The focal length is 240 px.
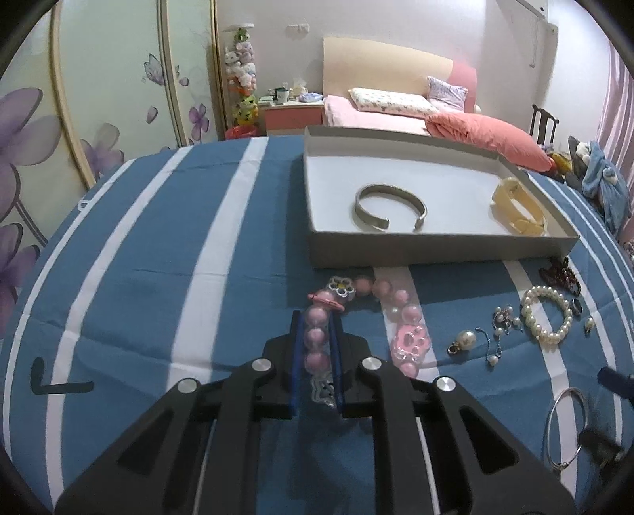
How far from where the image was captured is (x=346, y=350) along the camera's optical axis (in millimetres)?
87

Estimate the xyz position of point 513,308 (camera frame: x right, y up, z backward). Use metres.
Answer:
(0.158, -0.040, -0.146)

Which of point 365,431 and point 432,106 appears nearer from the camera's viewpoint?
point 365,431

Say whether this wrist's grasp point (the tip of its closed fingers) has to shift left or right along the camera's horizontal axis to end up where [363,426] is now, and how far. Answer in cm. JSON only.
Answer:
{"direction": "right", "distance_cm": 2.4}

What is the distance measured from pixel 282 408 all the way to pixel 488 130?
1.401 meters

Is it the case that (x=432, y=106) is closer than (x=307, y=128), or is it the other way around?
(x=307, y=128)

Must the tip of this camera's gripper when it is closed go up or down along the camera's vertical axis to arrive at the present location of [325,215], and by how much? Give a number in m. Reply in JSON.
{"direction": "up", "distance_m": 0.071}

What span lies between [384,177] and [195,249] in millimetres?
210

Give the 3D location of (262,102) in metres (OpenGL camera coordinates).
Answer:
(-0.418, 1.214, -1.577)

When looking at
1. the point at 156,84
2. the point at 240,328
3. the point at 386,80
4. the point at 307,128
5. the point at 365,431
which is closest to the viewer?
the point at 365,431

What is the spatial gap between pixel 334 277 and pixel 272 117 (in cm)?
185.2

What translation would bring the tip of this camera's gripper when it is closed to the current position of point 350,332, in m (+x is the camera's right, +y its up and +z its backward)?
(0.020, -0.009, -0.008)

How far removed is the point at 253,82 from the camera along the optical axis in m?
1.513

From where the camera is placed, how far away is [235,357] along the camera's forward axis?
12.6 cm

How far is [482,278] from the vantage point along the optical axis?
0.543 feet

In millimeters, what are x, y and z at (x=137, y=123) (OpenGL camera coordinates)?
(-819, 620, -752)

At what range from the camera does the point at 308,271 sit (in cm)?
16.9

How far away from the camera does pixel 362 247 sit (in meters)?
0.154

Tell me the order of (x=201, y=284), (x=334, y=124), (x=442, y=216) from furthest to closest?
(x=334, y=124) > (x=442, y=216) > (x=201, y=284)

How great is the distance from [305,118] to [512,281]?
1.841 metres

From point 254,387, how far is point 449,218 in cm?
22.7

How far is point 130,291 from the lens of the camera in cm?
15.1

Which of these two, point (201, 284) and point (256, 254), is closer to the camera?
point (201, 284)

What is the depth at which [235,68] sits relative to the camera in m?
1.362

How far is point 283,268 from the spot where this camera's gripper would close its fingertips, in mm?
54

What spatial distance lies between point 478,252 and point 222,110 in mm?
2247

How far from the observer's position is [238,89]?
1.518 m
